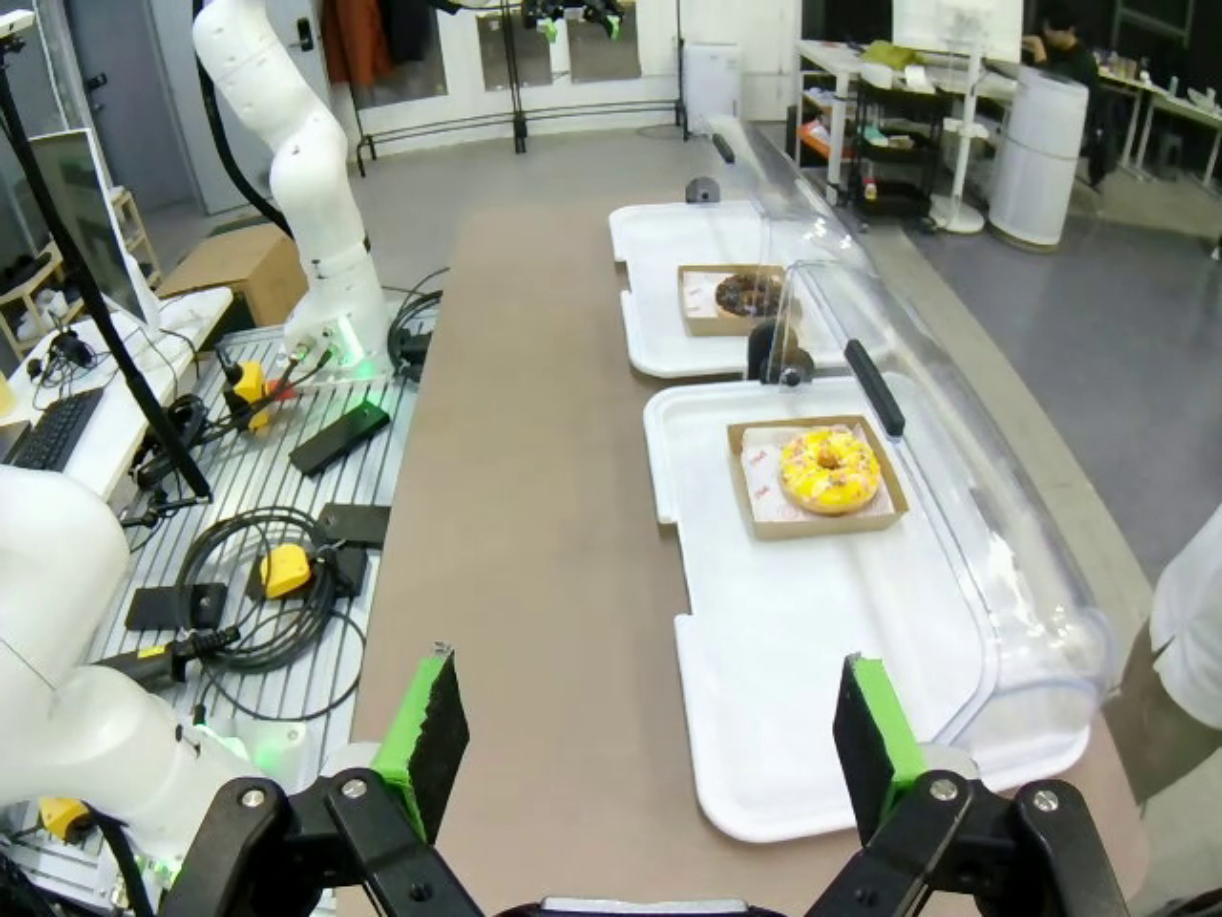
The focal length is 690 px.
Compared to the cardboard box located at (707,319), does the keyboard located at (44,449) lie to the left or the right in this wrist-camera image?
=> left
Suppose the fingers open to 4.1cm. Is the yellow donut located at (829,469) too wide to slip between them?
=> yes
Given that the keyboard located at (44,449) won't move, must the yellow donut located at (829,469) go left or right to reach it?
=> left
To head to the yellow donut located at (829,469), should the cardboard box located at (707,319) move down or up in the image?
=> down
